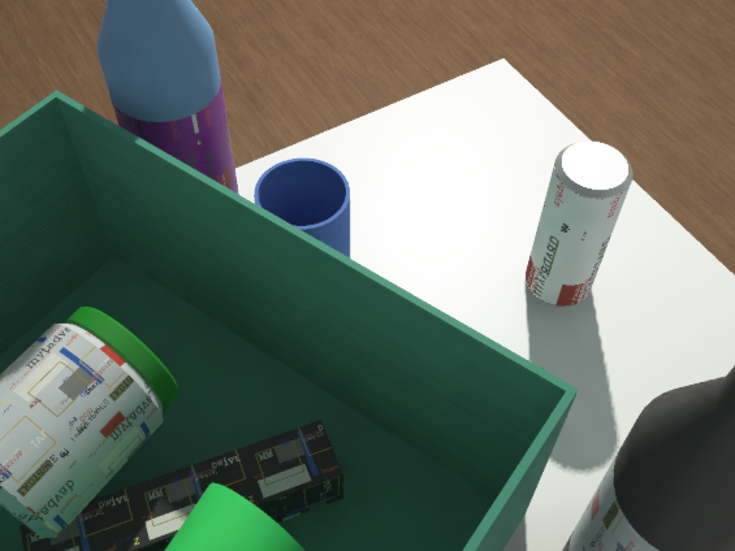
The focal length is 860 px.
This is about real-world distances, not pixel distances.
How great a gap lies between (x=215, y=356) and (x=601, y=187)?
301 mm

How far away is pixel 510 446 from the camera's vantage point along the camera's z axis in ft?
1.68

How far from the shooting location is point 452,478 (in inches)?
23.04

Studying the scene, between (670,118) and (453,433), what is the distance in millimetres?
1384

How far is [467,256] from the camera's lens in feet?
2.31

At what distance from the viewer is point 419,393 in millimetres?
536

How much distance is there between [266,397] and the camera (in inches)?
24.45

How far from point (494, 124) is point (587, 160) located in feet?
0.73

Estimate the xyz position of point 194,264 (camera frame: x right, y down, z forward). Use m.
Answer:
(-0.122, -0.008, 0.611)

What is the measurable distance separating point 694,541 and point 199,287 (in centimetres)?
38.3

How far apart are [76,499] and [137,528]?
0.175ft

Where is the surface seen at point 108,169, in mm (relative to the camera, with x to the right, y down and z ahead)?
(-176, -72, 590)

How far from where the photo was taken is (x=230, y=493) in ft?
1.55

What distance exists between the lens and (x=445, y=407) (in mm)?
528

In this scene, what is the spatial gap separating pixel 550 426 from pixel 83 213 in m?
0.39

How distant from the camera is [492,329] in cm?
66.2

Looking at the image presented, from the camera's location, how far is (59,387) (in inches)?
18.81

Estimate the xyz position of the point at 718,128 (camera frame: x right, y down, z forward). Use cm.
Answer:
(70.6, -29.7, 172.7)
